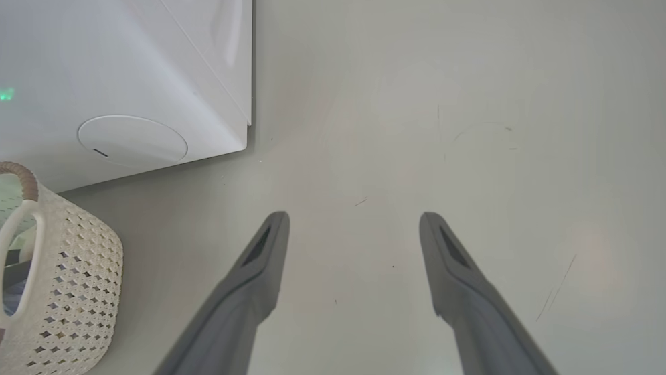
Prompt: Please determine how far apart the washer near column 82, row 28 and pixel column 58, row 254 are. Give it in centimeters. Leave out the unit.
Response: 20.3

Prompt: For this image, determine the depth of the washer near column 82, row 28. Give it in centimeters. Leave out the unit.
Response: 22.4

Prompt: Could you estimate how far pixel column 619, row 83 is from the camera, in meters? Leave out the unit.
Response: 0.328

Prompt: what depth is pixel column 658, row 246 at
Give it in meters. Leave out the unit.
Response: 0.267

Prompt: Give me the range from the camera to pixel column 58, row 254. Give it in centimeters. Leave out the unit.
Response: 30.5

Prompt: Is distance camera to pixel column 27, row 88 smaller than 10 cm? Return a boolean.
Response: False

